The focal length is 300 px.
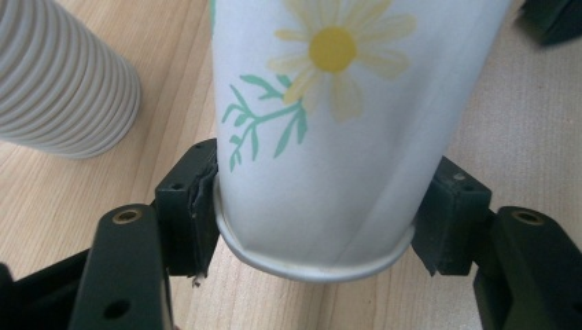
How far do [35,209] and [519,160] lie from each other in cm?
26.8

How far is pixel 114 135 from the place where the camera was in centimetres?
17.2

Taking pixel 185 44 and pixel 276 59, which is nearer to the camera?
pixel 276 59

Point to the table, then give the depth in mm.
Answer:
(43, 200), 179 mm

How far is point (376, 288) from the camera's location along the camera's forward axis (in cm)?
13.8

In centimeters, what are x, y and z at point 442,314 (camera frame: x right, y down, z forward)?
(6.7, 6.6, 13.1)

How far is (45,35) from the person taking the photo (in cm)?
12.4

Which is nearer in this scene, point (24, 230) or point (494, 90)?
point (494, 90)

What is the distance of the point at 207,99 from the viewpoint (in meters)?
0.18

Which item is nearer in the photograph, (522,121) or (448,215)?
(448,215)

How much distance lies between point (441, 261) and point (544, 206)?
10.8 cm

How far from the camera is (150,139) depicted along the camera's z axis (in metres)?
0.18

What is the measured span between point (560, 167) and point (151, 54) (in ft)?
0.77

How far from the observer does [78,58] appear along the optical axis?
14.0 centimetres

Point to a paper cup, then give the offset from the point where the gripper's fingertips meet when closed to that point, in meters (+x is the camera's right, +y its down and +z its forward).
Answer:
(330,138), offset (-0.004, -0.006, -0.068)

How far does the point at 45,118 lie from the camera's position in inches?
5.39

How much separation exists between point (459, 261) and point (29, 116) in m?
0.17

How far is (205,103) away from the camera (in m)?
0.18

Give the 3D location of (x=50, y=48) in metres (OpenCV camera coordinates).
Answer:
(-0.103, -0.050, 0.126)
